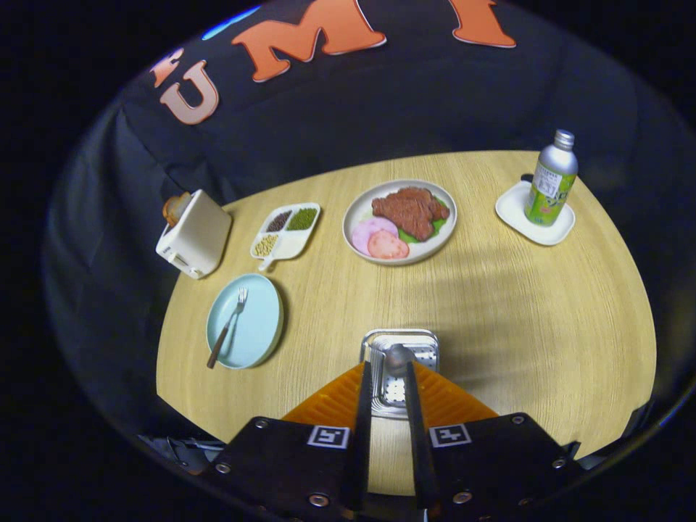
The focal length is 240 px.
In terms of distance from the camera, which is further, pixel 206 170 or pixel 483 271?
pixel 206 170

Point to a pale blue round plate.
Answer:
(247, 322)

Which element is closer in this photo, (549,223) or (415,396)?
(415,396)

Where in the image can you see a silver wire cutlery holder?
(380, 338)

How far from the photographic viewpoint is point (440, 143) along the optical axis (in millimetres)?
534

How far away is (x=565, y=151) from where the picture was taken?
18.1cm

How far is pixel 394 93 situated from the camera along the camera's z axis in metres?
0.423

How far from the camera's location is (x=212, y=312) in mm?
440

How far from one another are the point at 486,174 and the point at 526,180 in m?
0.093

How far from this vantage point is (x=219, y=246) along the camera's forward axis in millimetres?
590

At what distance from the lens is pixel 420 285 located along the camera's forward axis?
13.29 inches

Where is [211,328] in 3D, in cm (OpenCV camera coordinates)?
(-29.7, 15.5, 42.5)

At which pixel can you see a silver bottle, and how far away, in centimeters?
(552,178), 22.7 centimeters

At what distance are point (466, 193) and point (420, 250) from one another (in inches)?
7.32

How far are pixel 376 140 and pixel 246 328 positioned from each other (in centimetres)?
61.1

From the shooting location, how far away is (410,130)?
51.8 cm

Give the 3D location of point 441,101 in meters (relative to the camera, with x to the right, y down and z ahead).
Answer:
(0.197, -0.445, 0.412)

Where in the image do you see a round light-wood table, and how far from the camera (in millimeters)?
(499,304), 275 millimeters

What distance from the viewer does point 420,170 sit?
0.504 meters

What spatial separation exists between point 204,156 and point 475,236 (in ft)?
3.368

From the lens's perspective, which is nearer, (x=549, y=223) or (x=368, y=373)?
(x=368, y=373)
